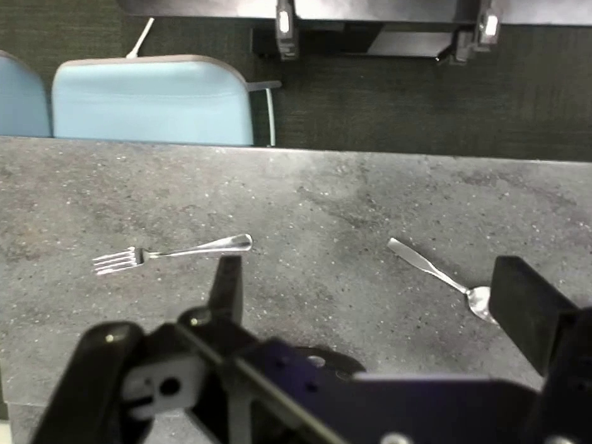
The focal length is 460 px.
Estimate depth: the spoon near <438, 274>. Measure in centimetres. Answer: Estimated at 56.5cm.
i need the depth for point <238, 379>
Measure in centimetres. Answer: Its depth is about 9.2cm.
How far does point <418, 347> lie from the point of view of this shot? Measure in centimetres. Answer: It's 59.5cm away.
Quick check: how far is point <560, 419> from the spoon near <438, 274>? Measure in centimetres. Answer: ~50.7cm
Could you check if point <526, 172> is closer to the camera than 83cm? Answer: yes
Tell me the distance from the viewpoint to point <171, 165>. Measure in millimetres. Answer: 550mm or so.
